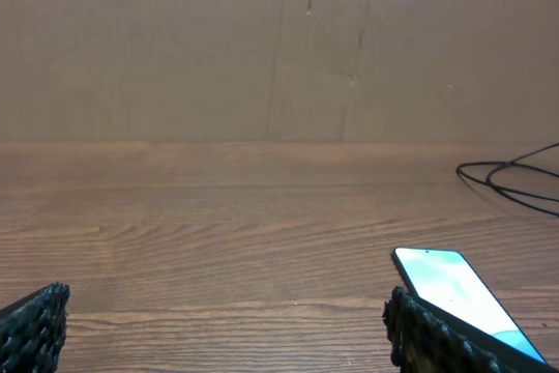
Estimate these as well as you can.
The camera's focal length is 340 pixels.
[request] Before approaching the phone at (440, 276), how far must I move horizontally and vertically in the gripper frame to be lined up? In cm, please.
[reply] right: 20.8 cm, down: 15.4 cm
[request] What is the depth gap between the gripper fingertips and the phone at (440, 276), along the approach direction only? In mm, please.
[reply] 191 mm
